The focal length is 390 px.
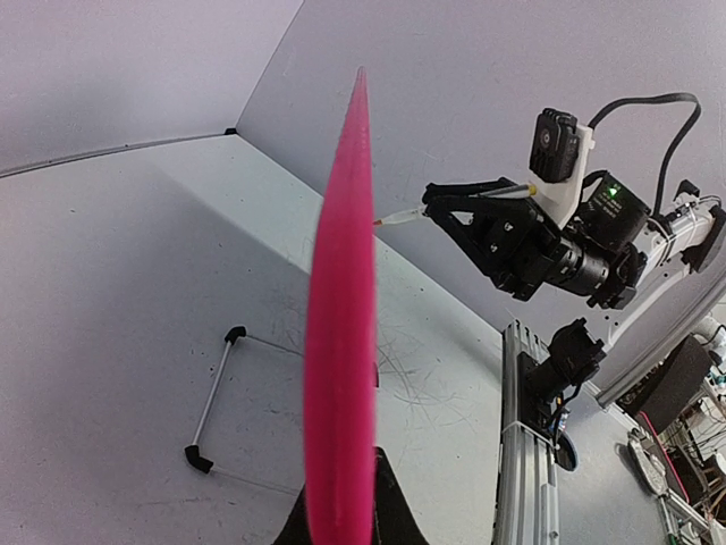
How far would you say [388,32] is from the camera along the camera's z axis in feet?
2.134

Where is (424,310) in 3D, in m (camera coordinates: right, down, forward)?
(0.121, 0.076, 0.643)

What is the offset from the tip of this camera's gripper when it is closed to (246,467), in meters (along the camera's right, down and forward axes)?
(-0.087, 0.112, 0.184)

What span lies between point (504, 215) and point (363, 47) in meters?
0.572

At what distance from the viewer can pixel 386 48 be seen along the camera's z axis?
0.663 metres

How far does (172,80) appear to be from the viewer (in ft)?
1.793

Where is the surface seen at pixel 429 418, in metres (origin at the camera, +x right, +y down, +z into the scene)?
(0.093, 0.186, 0.441)

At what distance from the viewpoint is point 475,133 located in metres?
0.664

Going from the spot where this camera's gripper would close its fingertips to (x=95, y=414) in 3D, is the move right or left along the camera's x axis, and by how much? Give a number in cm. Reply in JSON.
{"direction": "left", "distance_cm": 19.7}

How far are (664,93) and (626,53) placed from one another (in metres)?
0.102

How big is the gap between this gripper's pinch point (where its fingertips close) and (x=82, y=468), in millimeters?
235

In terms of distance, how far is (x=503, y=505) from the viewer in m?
0.381

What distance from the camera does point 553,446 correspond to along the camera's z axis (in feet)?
1.656

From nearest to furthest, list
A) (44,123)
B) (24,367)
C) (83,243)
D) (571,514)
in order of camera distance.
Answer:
1. (24,367)
2. (83,243)
3. (44,123)
4. (571,514)

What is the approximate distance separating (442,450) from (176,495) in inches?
11.86

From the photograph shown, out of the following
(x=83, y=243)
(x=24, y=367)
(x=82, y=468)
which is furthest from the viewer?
(x=83, y=243)

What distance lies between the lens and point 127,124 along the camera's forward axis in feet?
1.697

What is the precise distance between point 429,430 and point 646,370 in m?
0.631

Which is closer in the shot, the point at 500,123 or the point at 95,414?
the point at 95,414

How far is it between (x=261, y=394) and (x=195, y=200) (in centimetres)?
31.3

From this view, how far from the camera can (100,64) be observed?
0.405 meters

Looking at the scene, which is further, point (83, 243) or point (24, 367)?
point (83, 243)

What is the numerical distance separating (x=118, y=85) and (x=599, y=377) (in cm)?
109.6

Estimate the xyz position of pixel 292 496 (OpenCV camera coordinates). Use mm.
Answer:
(-50, 190, 277)

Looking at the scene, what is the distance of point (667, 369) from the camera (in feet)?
3.251

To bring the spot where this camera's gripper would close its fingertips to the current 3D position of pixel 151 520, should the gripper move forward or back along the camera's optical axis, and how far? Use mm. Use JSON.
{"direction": "forward", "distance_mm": 108}

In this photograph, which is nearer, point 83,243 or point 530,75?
point 83,243
